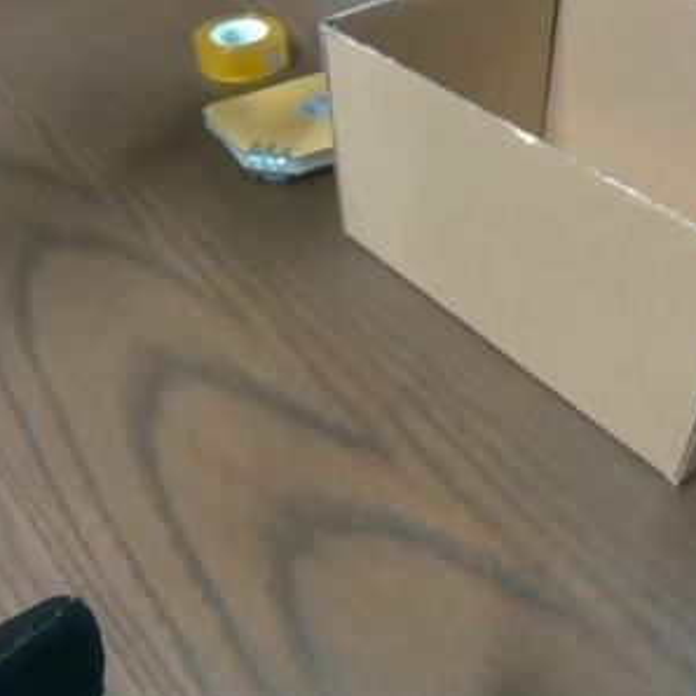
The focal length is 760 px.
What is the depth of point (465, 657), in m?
0.224
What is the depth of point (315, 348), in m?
0.309
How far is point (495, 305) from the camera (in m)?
0.291
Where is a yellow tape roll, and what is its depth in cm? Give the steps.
Location: (237, 41)
Edges: (195, 48), (287, 48)
Apparent size = 287 - 195 = 92 px
True size: about 5.5 cm
Distance from the camera = focal length * true size / apparent size = 760 * 5.5 / 92 = 45.4 cm
